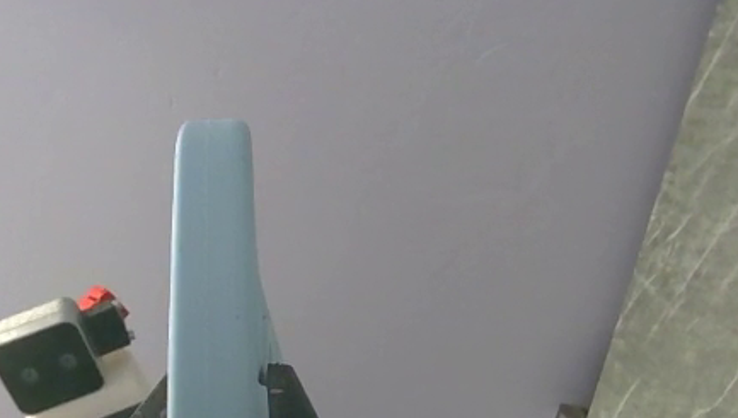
How far back from the lens is the spot at pixel (x=397, y=183), in centimeters? No need to be exact.
Answer:
About 73 centimeters.
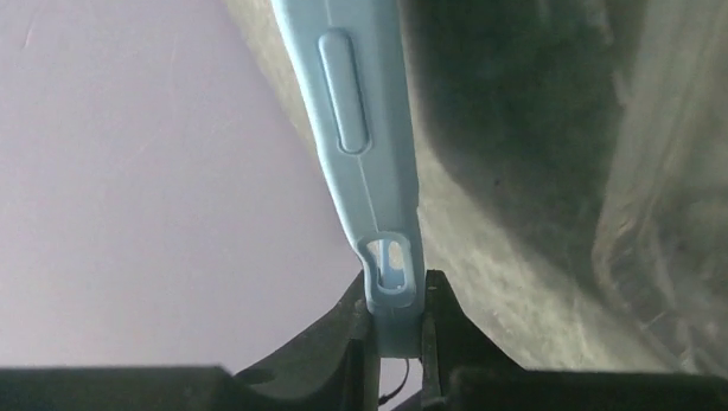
How far back from the lens is the spot at pixel (x=688, y=370), in centimeters? No need to be exact.
Answer:
About 10 centimeters.
